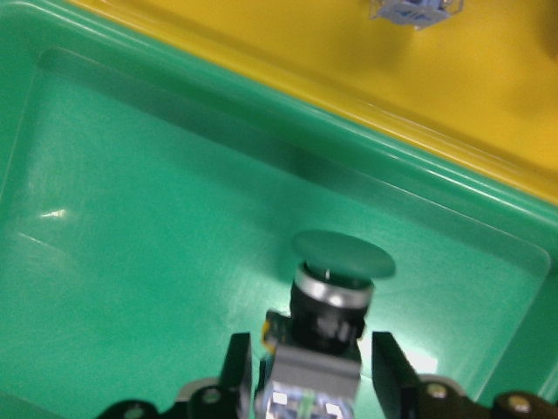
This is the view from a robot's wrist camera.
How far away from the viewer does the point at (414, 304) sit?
The point at (414, 304) has a depth from the camera of 0.227 metres.

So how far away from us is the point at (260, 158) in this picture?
From where the picture was taken, the point at (260, 158) is about 0.218 metres away.

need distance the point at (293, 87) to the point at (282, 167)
The point at (282, 167) lies at a distance from the point at (293, 87) of about 0.044 metres.

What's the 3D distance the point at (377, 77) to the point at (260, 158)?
Straight-line distance, the point at (377, 77) to the point at (260, 158): 0.076 metres.

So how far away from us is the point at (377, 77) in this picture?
The point at (377, 77) sits 0.214 metres from the camera.

